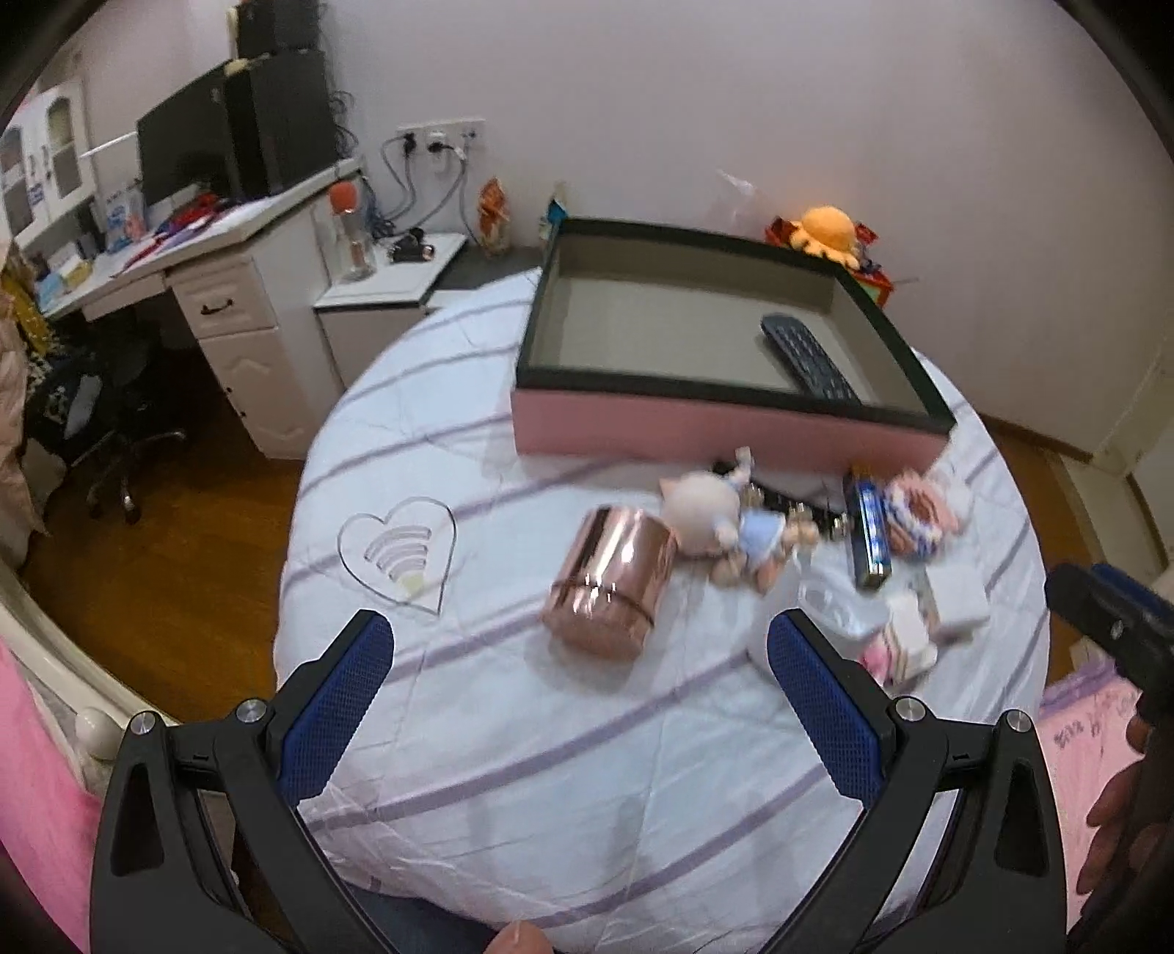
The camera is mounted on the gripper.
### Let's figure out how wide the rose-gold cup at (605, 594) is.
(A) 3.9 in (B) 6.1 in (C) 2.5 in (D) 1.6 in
(D)

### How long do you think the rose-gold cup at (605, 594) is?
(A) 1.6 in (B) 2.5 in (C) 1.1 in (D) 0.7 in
(B)

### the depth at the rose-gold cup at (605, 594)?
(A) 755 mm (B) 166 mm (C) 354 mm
(B)

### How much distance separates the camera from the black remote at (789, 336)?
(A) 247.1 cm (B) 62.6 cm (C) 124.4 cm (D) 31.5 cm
(D)

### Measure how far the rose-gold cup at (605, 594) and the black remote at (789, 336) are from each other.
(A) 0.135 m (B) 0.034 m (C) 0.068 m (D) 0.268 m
(D)

